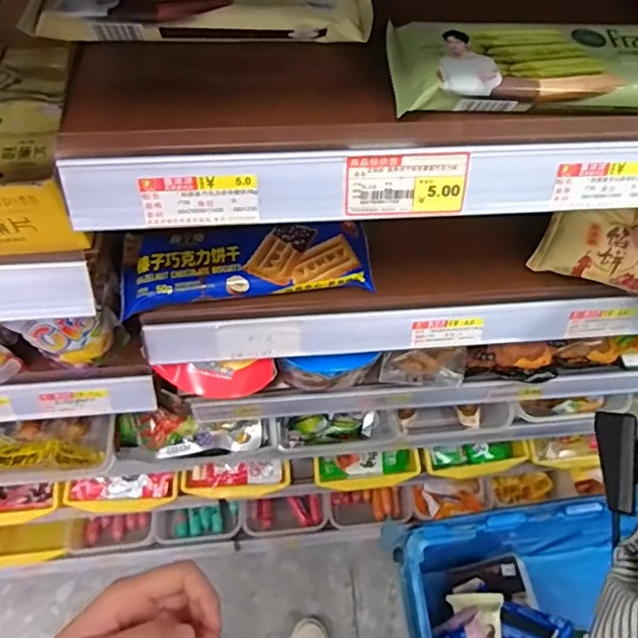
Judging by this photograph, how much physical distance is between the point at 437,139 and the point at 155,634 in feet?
1.069

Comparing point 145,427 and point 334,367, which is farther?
point 145,427

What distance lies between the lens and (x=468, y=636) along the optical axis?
2.470 ft

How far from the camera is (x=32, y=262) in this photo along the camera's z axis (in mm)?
365

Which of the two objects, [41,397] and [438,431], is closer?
[41,397]

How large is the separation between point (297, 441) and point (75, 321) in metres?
0.349

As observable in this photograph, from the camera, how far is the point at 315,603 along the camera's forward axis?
130.9 centimetres

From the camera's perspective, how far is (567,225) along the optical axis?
447 millimetres

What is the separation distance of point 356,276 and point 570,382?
1.110 ft

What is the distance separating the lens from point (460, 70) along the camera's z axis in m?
0.283

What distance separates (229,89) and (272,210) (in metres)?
0.097

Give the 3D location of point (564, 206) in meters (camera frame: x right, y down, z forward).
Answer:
(0.148, -0.069, 0.320)

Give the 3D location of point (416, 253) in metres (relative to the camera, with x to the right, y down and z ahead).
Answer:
(0.090, -0.063, 0.500)

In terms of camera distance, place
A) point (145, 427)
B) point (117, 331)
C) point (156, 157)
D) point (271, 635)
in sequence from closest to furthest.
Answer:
point (156, 157), point (117, 331), point (145, 427), point (271, 635)

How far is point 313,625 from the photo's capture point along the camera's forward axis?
4.158ft

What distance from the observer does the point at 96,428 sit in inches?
27.63

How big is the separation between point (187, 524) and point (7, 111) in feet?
3.184

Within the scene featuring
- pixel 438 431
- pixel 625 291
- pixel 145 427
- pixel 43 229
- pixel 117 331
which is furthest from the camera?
pixel 438 431

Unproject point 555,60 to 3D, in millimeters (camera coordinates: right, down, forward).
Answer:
(135, -148, 290)

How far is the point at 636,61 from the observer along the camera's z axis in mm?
296

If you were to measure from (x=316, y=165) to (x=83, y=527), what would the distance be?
1086mm

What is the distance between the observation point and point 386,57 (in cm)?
31.0
